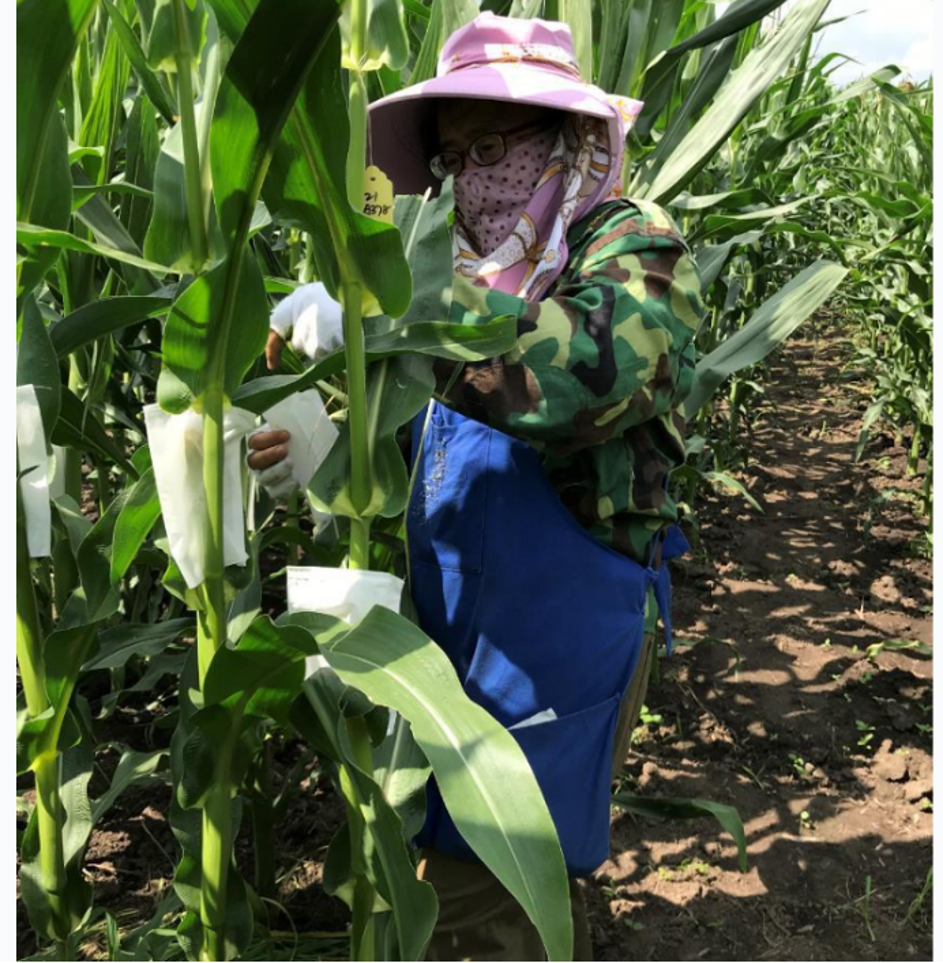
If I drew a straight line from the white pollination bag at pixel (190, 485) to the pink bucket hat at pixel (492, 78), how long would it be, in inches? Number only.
24.3
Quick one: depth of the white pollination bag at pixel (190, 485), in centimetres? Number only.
152.5
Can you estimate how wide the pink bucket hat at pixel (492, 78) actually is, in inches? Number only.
13.1
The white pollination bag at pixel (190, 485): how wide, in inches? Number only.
3.4
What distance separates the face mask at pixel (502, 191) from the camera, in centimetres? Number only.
186.9
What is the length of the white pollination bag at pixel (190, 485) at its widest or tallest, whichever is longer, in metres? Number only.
0.173
